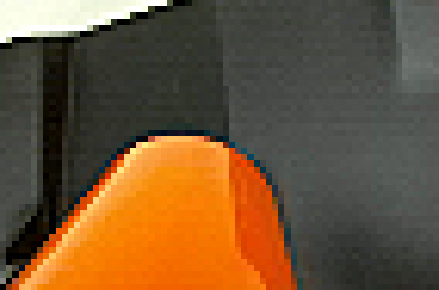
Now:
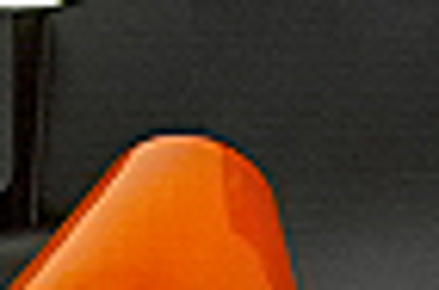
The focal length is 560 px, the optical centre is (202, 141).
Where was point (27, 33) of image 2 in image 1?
[57, 58]
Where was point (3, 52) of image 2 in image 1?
[31, 77]
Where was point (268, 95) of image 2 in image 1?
[300, 125]
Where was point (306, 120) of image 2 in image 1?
[338, 151]
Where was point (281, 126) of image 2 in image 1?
[313, 157]
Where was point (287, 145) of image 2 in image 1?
[320, 176]
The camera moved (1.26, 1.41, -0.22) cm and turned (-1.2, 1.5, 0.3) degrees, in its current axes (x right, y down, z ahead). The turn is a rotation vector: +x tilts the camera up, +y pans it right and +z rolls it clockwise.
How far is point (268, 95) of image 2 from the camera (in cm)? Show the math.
Match in image 1: (300, 125)
Lens distortion: small
Without the rotation = (300, 125) rotated by (1.2, -1.5, -0.3) degrees = (285, 113)
Disparity in y = 113 - 95 = 18 px
Pixels from centre = 113 - 141 = -28 px
Depth = (focal length · move down - pixels from centre · move ahead) / disparity = (560 · 1.41 - (-28) · (-0.22)) / 18 = (789.6 - 6.16) / 18 = 783.44 / 18 = 43.5 cm
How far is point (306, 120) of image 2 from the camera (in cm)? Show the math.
Match in image 1: (338, 151)
Lens distortion: small
Without the rotation = (338, 151) rotated by (1.2, -1.5, -0.3) degrees = (323, 139)
Disparity in y = 139 - 120 = 19 px
Pixels from centre = 139 - 141 = -2 px
Depth = (focal length · move down - pixels from centre · move ahead) / disparity = (560 · 1.41 - (-2) · (-0.22)) / 19 = (789.6 - 0.44) / 19 = 789.16 / 19 = 41.5 cm
